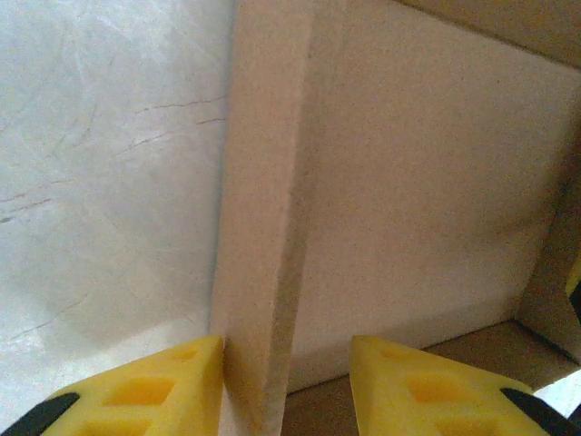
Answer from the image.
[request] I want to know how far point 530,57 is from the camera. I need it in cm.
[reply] Somewhere near 13.9 cm.
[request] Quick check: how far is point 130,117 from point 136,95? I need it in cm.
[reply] About 0.5 cm.
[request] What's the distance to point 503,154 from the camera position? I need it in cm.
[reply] Point 503,154 sits about 15.3 cm away.
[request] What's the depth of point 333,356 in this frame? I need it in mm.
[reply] The camera is 140 mm from point 333,356.
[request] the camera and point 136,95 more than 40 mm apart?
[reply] yes
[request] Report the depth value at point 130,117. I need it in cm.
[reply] Somewhere near 8.0 cm.
